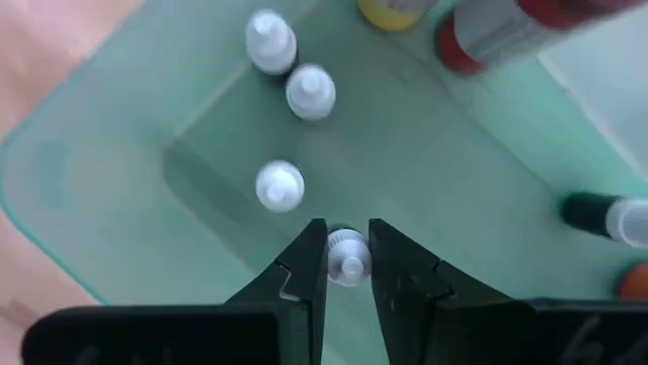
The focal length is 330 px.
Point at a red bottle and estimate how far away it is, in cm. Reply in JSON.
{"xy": [493, 30], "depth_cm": 10.7}
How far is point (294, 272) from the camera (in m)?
0.07
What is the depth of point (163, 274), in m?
0.15
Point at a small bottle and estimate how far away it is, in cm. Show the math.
Position in the image: (270, 40)
Endpoints: (246, 43), (296, 43)
Span in the image = 296 − 246 = 50 px
Physical span ≈ 1.7 cm
Distance from the camera = focal length × physical span / span in the image = 330 × 1.7 / 50 = 11.2 cm
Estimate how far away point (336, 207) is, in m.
0.15
